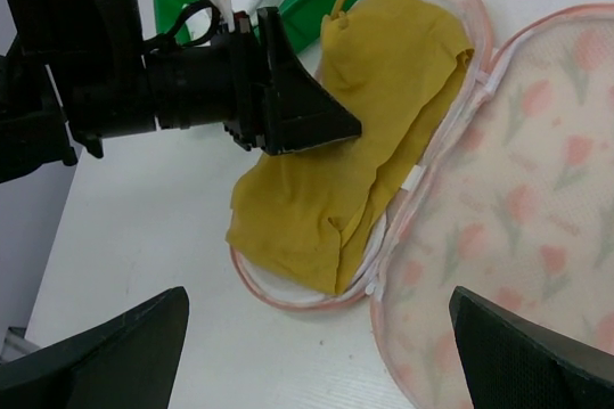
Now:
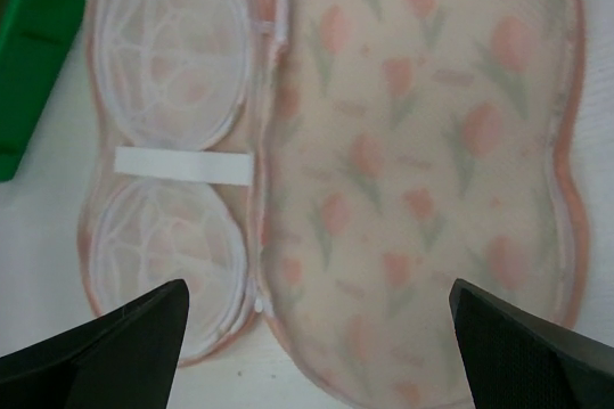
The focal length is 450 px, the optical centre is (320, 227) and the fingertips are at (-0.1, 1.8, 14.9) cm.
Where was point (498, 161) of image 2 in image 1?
out of view
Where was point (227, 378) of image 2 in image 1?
[308, 341]
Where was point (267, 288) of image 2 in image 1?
[385, 277]
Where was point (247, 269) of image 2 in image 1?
[376, 254]
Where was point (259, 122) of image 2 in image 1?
[441, 145]
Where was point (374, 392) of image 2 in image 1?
[440, 401]
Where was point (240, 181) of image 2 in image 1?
[404, 185]
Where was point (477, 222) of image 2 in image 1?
[602, 293]
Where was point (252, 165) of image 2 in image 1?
[420, 176]
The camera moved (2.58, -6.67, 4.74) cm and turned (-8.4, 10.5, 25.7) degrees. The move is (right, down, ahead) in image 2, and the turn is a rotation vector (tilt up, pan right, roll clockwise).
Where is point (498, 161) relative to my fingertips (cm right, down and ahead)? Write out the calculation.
In image 1: out of view, so can't triangulate
Depth ≈ 24.9 cm
Right of the camera ≈ 10.0 cm
Down from the camera ≈ -3.7 cm
Offset = (right, down, depth) - fingertips = (10.0, -3.7, 24.9) - (-0.1, 1.8, 14.9) = (10.1, -5.5, 10.0) cm
Would closing now pinch that exact spot? no
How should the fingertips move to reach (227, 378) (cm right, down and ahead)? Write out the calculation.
In image 1: (308, 341)
Lens distortion: small
With the camera's turn undone = (308, 341) rotated by (8.4, -10.5, -25.7) degrees = (264, 288)
Parallax in y = 288 - 378 = -90 px
Pixels from centre = 288 - 227 = 61 px
Depth = (focal length · move down - pixels from centre · move ahead) / parallax = (450 · (-6.67) - 61 · 4.74) / (-90) = (-3001.5 - 289.14) / (-90) = -3290.64 / (-90) = 36.6 cm
Right of the camera = (x - centre x) · depth / focal length = (227 - 320) · 36.6 / 450 = -7.6 cm
Down from the camera = (y - centre y) · depth / focal length = (378 - 227) · 36.6 / 450 = 12.3 cm
Offset = (right, down, depth) - fingertips = (-7.6, 12.3, 36.6) - (-0.1, 1.8, 14.9) = (-7.5, 10.5, 21.7) cm
Would closing now pinch that exact spot? no
